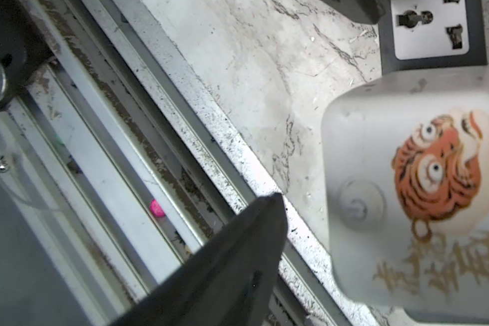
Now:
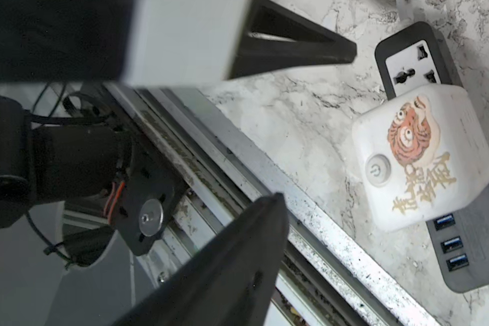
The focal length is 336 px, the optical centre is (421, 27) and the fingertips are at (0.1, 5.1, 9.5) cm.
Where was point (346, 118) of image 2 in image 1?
[305, 38]
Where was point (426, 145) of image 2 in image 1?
[463, 203]
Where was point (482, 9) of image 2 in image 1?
out of view
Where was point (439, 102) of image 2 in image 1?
out of view
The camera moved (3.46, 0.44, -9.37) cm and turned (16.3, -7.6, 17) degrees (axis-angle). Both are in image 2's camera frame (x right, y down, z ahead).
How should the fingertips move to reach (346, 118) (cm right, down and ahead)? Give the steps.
In image 1: (305, 38)
Lens distortion: small, but non-square pixels can throw off triangulation
Depth ≈ 28.2 cm
Right of the camera ≈ -6.4 cm
Down from the camera ≈ 7.1 cm
From the fingertips = (right, down, depth) - fingertips = (-6.4, 7.1, 28.2) - (0.1, 5.1, 9.5) = (-6.5, 2.0, 18.7) cm
Is that point where the fingertips would close? no
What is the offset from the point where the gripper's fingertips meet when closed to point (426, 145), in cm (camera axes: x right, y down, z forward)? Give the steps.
In image 1: (463, 203)
Lens distortion: small
Corrected for the turn = (463, 203) rotated by (-16.3, 7.6, -17) degrees = (605, 326)
Parallax in y = 326 - 145 = 181 px
Pixels from centre = 326 - 27 = 299 px
Depth = (focal length * move down - pixels from centre * move ahead) / parallax = (336 * 0.44 - 299 * (-9.37)) / 181 = (147.84 - (-2801.63)) / 181 = 2949.47 / 181 = 16.3 cm
Right of the camera ≈ 0.2 cm
Down from the camera ≈ 5.3 cm
From the fingertips = (right, down, depth) - fingertips = (0.2, 5.3, 16.3) - (0.1, 5.1, 9.5) = (0.1, 0.2, 6.8) cm
Is that point where the fingertips would close? no
